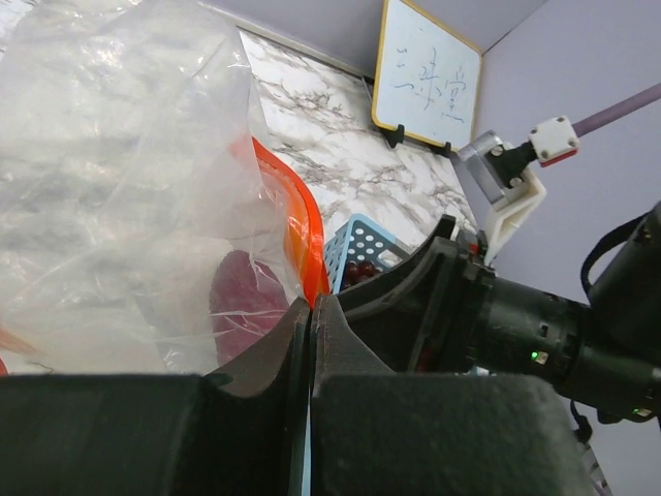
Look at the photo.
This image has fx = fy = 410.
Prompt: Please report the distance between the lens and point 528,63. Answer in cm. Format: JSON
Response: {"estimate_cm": 77.4}

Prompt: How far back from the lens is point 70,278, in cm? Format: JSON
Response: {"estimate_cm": 31.4}

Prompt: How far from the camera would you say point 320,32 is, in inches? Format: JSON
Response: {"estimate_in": 26.7}

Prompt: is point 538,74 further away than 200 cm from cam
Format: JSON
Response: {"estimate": false}

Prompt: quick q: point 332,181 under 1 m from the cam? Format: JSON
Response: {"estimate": true}

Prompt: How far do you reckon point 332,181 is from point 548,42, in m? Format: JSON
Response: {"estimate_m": 0.529}

